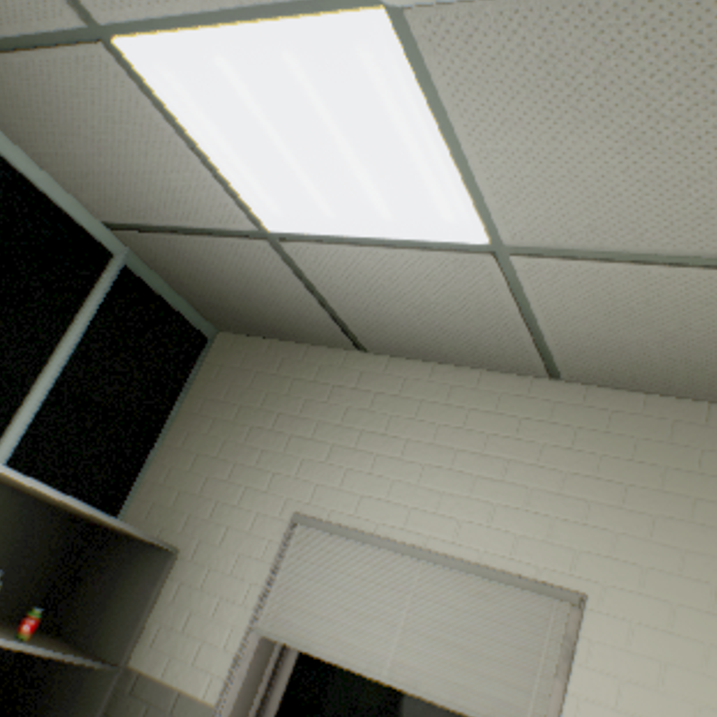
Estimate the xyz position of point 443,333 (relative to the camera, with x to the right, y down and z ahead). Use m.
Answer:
(0.38, -0.12, 3.21)

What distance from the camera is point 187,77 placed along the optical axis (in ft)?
7.37

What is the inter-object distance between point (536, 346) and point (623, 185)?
3.73ft

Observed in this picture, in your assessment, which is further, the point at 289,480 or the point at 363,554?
the point at 289,480

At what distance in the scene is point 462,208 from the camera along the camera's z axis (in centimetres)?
233

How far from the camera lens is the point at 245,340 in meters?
4.18

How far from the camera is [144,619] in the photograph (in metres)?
3.33

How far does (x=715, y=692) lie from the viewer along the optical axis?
97.0 inches

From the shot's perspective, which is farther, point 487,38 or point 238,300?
point 238,300

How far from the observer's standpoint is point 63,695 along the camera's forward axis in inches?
130

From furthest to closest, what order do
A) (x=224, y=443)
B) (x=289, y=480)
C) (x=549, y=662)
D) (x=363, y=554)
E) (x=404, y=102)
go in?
(x=224, y=443), (x=289, y=480), (x=363, y=554), (x=549, y=662), (x=404, y=102)

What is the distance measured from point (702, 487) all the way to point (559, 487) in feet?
1.80

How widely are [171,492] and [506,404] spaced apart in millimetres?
1764

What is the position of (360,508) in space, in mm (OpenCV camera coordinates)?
(22, 661, 3365)

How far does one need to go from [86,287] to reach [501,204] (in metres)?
2.16

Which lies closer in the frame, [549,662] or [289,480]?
[549,662]

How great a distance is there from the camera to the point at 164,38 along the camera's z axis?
6.95 feet

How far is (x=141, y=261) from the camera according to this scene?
3755mm

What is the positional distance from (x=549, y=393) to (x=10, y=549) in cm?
243

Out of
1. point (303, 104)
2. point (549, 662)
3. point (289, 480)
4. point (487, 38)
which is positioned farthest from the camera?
point (289, 480)

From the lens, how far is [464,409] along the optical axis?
338cm

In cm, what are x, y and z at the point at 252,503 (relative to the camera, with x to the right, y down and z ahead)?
(-49, 68, 362)

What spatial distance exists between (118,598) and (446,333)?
1.87 meters
